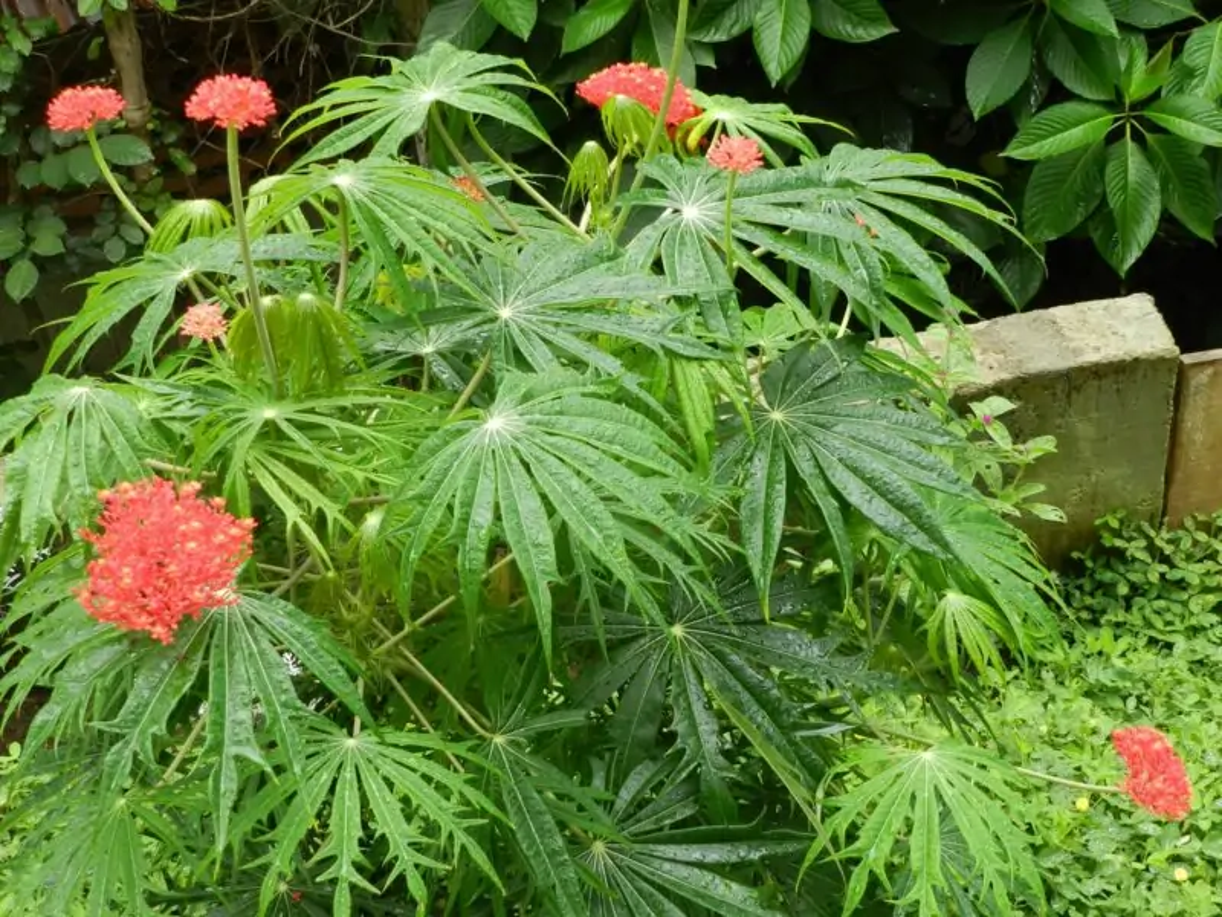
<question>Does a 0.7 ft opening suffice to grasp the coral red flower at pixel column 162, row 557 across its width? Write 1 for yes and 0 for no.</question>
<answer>1</answer>
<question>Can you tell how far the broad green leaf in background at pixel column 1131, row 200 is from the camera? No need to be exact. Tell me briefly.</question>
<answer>The broad green leaf in background at pixel column 1131, row 200 sits about 9 ft away.</answer>
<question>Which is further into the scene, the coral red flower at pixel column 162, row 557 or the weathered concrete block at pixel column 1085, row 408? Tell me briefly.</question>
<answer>The weathered concrete block is the more distant one.</answer>
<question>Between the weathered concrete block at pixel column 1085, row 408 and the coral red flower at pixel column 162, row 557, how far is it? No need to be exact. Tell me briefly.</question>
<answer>Roughly 5 ft.</answer>
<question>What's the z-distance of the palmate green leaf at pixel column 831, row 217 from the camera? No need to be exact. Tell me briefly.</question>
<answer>5 ft.</answer>
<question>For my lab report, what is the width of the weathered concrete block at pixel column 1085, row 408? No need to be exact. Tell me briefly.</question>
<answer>Roughly 1 ft.</answer>
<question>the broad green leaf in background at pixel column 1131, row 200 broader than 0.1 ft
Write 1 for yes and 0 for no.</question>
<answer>1</answer>
